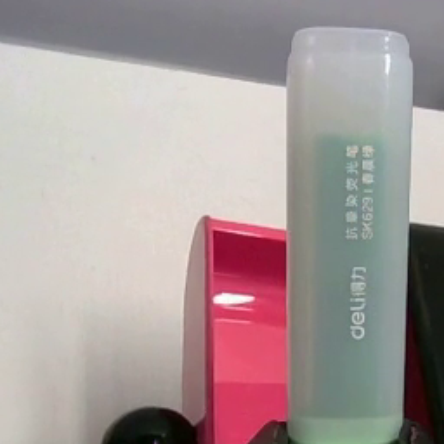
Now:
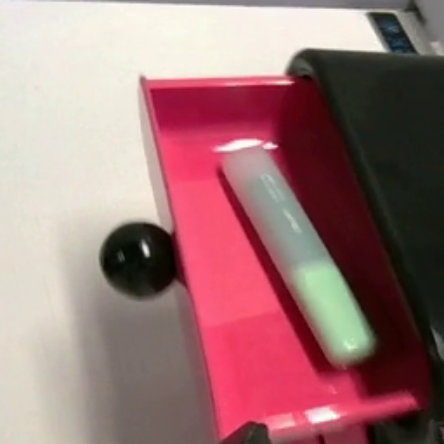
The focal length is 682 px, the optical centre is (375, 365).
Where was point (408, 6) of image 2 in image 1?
out of view
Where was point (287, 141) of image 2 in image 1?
hidden
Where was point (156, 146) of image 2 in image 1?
[194, 312]
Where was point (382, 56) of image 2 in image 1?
out of view
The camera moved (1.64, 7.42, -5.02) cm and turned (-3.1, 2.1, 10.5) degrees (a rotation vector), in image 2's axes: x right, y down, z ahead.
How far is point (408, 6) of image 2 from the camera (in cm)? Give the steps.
In image 1: out of view, so can't triangulate
Depth by eye ≈ 71.5 cm
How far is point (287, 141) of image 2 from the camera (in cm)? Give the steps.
In image 1: hidden, so can't triangulate
Depth by eye ≈ 33.1 cm
